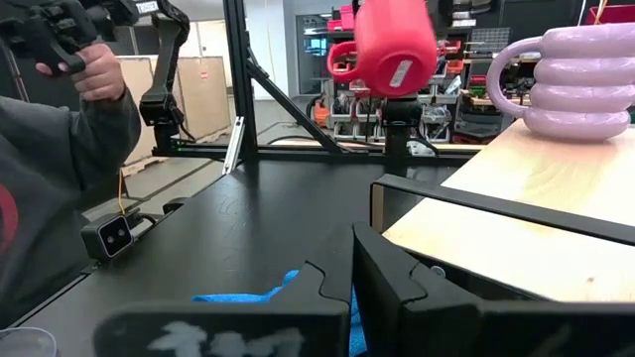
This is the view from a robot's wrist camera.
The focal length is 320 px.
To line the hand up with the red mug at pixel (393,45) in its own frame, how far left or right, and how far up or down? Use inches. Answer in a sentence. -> In the gripper's own frame, pointing the fingers straight at the red mug at pixel (393,45) calls for a shift of 2.6 inches right and 2.7 inches up.
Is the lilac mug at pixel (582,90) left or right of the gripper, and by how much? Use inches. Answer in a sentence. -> I need to move sideways to line up with the lilac mug at pixel (582,90), and the move is 9.4 inches right.
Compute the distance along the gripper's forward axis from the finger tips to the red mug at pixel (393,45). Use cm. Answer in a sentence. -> Counting only the direction the gripper points, the red mug at pixel (393,45) is ahead of the jaw tips by 25.6 centimetres.
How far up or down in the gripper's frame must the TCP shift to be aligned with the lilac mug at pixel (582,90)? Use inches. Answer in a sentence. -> The gripper's vertical error to the lilac mug at pixel (582,90), expressed in its own frame, is 1.1 inches up.
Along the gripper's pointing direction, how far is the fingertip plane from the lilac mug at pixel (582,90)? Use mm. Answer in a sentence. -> Projected onto the approach axis, the distance from the fingertips to the lilac mug at pixel (582,90) comes to 214 millimetres.
